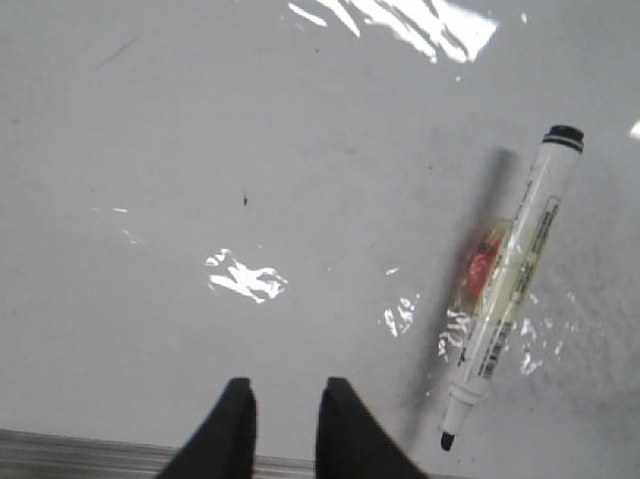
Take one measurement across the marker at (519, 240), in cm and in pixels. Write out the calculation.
Real size ≈ 14.6 cm
Edges: (441, 446), (564, 126)
Size in pixels = √((564 - 441)² + (446 - 126)²) = 343 px
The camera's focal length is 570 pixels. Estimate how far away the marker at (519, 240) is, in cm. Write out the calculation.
Depth = focal length × real size / size in pixels = 570 × 14.6 / 343 = 24.3 cm
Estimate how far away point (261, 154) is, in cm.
21.2
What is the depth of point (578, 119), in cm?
26.6
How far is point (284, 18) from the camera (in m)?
0.209
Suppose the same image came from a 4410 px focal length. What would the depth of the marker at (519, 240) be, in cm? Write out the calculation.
Depth = focal length × real size / size in pixels = 4410 × 14.6 / 343 = 187.7 cm
